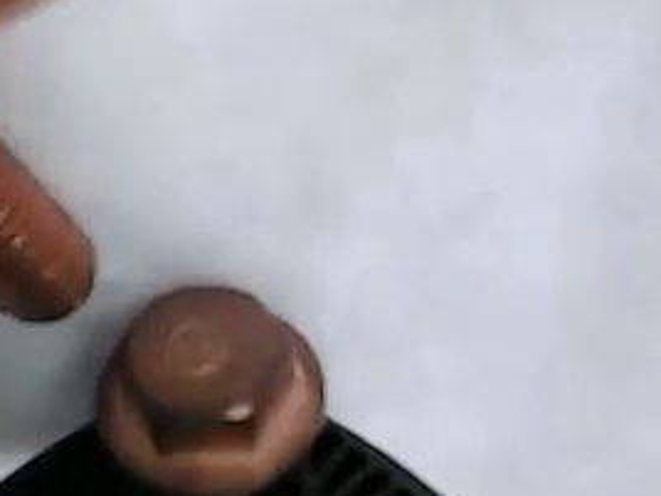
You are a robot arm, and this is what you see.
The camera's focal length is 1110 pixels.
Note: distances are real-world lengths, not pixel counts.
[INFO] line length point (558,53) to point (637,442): 5.7 cm
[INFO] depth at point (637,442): 13.0 cm
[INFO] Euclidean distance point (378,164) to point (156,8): 2.4 cm
